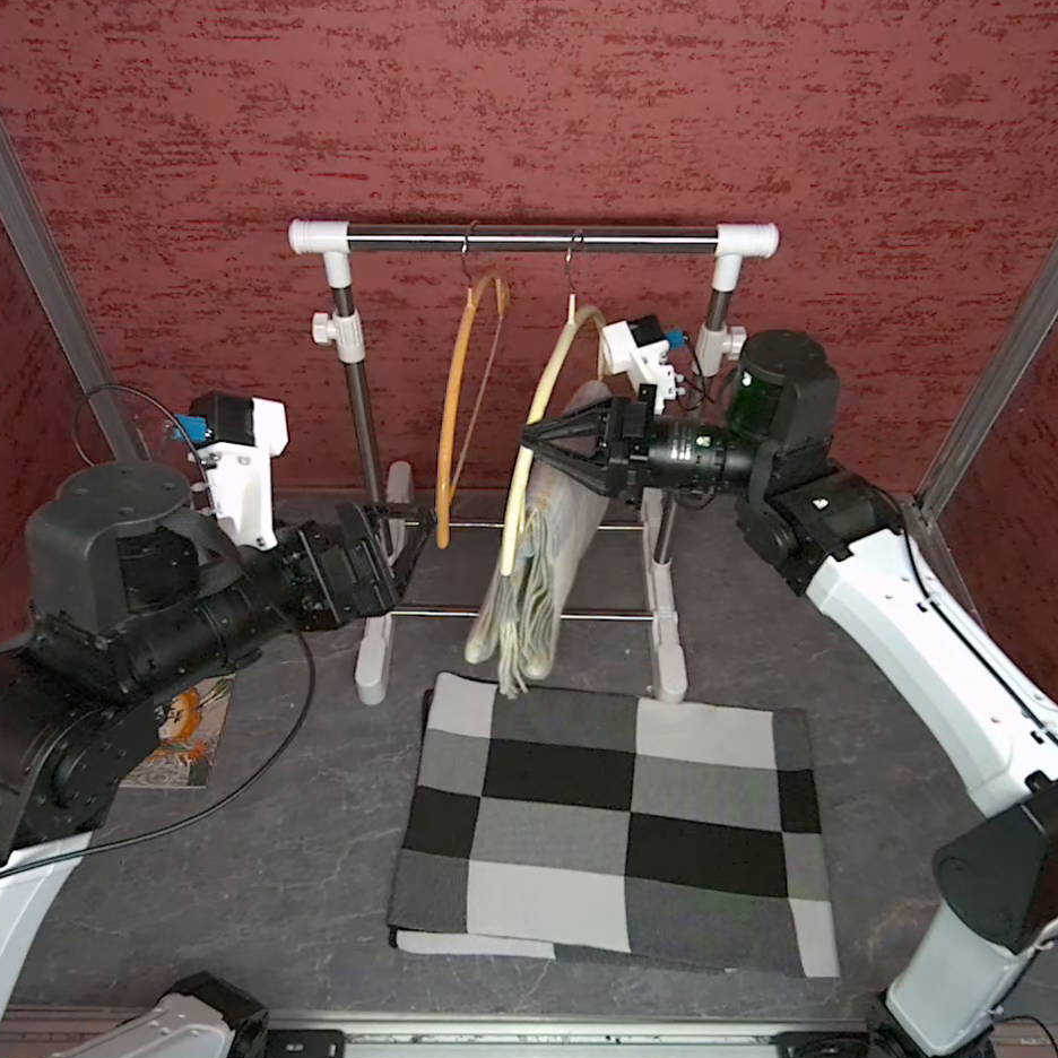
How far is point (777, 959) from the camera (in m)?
0.813
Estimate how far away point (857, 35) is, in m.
0.789
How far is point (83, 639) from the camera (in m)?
0.377
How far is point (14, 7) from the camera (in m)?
0.779
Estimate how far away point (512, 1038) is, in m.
0.790
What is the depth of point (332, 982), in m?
0.811
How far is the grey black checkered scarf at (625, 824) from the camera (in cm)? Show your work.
Actual span ≈ 29.7 cm
Edges: (615, 956), (635, 693)
Span in pixels = √((635 − 615)² + (956 − 693)²) = 264 px
Focal length ≈ 820 px
Distance from the camera = focal length × actual span ÷ span in pixels = 820 × 29.7 ÷ 264 = 92.2 cm
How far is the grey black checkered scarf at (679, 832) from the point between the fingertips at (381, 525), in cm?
54.1
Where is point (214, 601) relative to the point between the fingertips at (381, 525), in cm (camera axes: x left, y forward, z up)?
7.0, -12.4, -4.8
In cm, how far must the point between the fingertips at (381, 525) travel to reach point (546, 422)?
17.5
